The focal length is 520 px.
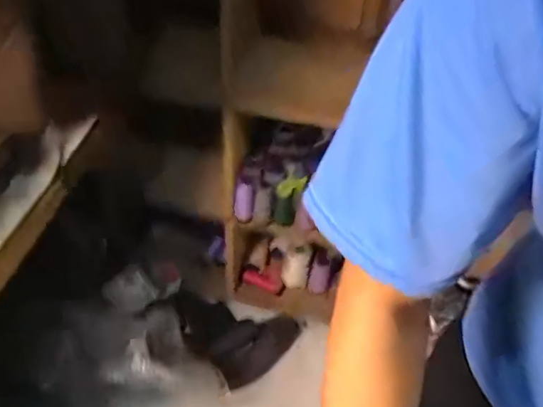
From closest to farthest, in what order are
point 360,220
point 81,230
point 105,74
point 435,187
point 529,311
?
point 435,187 → point 360,220 → point 529,311 → point 105,74 → point 81,230

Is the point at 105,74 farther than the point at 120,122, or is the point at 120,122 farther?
the point at 120,122

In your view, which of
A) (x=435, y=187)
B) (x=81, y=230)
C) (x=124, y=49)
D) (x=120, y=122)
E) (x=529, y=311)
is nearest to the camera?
(x=435, y=187)

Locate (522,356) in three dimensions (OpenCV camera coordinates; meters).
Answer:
(0.228, 0.139, 0.487)

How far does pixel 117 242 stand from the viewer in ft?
4.415

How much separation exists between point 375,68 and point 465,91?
5.3cm

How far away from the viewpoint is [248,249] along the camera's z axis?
4.445 feet

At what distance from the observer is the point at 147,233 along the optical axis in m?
1.375

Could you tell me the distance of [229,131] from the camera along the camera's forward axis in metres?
1.359

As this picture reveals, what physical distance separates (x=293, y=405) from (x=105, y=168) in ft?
2.219

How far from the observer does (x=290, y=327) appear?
4.502 ft

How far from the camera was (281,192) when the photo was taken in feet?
3.615

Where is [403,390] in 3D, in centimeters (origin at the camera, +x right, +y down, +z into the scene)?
(8.5, 12.1, 34.2)

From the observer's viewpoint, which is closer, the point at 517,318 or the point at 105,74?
the point at 517,318

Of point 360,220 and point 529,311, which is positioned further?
point 529,311

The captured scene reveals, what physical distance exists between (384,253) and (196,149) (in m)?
1.116

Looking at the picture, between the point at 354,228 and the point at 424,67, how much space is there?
104 millimetres

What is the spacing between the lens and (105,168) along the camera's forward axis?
117.5cm

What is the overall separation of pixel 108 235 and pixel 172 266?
24.3 cm

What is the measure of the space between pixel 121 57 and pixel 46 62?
119 mm

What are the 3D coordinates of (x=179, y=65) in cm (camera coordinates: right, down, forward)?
(-17.1, -25.7, 96.5)

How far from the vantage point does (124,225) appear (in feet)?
4.322

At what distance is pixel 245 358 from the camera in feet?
4.122
